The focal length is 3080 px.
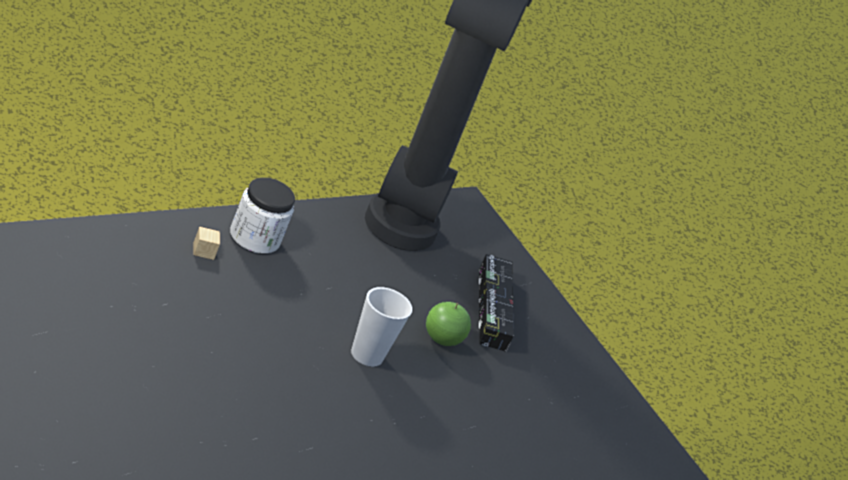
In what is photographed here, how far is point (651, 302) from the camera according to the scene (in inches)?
273.44

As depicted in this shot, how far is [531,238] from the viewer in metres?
6.985

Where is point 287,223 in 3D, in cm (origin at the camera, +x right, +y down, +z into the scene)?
(-21.8, -2.6, 491.5)

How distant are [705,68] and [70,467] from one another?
12.446ft

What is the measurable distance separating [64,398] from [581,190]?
2.897 metres

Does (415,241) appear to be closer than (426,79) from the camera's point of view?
Yes

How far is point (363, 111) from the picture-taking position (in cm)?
716.6

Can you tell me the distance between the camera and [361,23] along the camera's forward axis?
7476 mm

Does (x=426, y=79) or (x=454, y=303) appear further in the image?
(x=426, y=79)

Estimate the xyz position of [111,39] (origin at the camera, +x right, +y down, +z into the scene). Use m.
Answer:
(-0.714, -0.458, 7.044)

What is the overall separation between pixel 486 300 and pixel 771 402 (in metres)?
1.951

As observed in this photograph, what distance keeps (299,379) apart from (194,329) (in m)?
0.178

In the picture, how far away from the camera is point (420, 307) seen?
4.963 m

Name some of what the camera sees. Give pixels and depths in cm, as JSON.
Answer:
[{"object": "jar", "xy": [263, 215], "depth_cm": 487.8}, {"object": "cube", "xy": [206, 243], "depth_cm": 485.3}]

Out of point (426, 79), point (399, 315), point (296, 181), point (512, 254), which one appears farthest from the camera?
point (426, 79)

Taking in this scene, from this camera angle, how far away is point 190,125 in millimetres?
6878

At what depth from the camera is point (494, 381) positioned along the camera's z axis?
4.872 meters

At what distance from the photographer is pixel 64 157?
21.711 ft
